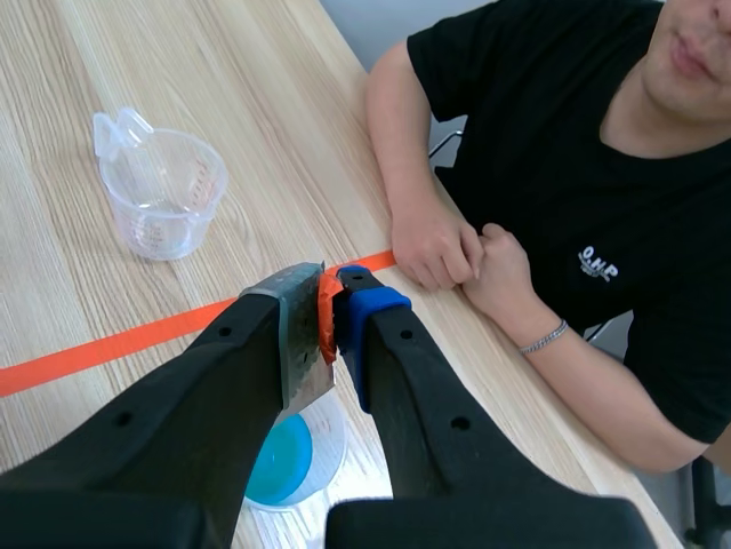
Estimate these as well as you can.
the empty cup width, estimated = 9 cm
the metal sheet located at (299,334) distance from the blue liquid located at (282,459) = 28 cm
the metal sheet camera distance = 11 cm
